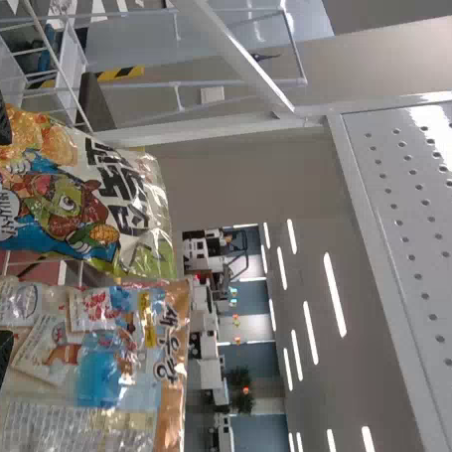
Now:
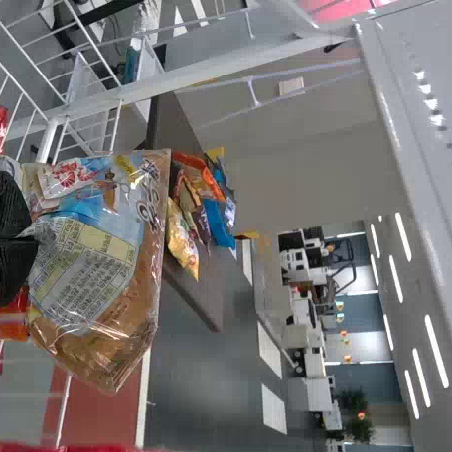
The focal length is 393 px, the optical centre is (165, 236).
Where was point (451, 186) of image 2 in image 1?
[412, 295]
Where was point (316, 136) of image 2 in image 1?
[233, 146]
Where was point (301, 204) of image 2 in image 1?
[213, 205]
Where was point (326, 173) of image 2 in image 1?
[238, 180]
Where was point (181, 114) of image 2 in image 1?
[107, 113]
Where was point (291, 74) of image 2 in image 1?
[216, 84]
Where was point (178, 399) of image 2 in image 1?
hidden
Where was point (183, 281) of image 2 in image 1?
hidden
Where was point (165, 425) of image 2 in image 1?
hidden
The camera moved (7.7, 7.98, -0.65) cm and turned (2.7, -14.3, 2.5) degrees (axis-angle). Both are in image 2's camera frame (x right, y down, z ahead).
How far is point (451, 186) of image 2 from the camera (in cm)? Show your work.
Match in image 1: (412, 295)
Lens distortion: small
With the camera's turn undone = (412, 295) rotated by (-2.7, 14.3, -2.5) degrees = (585, 314)
Parallax in x = 585 − 451 = 134 px
Pixels from centre = 585 − 165 = 420 px
Depth = (focal length × move right − pixels from centre × move ahead) / parallax = (393 × 7.7 − 420 × (-0.65)) / 134 = (3026.1 − (-273)) / 134 = 3299.1 / 134 = 24.6 cm
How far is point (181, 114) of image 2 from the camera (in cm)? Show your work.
Match in image 1: (107, 113)
Lens distortion: small
With the camera's turn undone = (107, 113) rotated by (-2.7, 14.3, -2.5) degrees = (201, 134)
Parallax in x = 201 − 181 = 20 px
Pixels from centre = 201 − 165 = 36 px
Depth = (focal length × move right − pixels from centre × move ahead) / parallax = (393 × 7.7 − 36 × (-0.65)) / 20 = (3026.1 − (-23.4)) / 20 = 3049.5 / 20 = 152.5 cm
